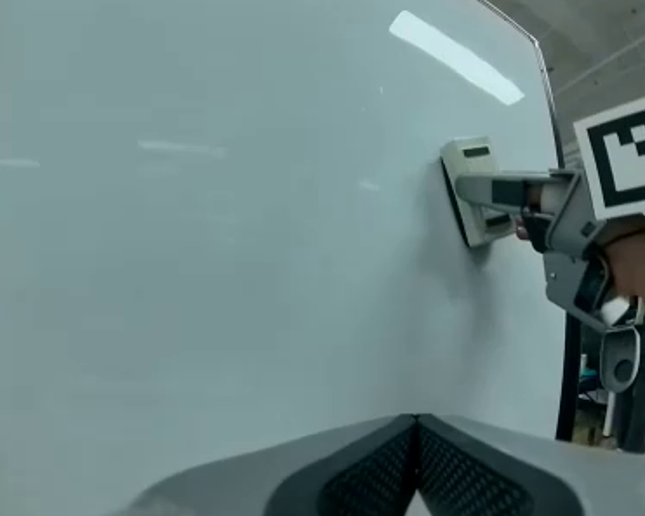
Q1. How much distance lies between the spot at x=287, y=256 and the spot at x=197, y=273, point to point?
a. 29.0 cm
b. 11.2 cm
c. 7.0 cm
d. 18.0 cm
A1. c. 7.0 cm

Q2. What is the distance between the camera and the spot at x=513, y=471?
a. 9.4 cm
b. 4.3 cm
c. 2.0 cm
A2. b. 4.3 cm

Q3. For this image, determine the depth of the spot at x=597, y=230.
a. 10.4 cm
b. 4.8 cm
A3. a. 10.4 cm

Q4. depth from camera for the spot at x=206, y=202
a. 14.0 cm
b. 9.4 cm
c. 20.9 cm
d. 6.3 cm
A4. c. 20.9 cm

Q5. Check if the spot at x=197, y=273 is closer to camera than the spot at x=487, y=499.
a. Yes
b. No
A5. b. No

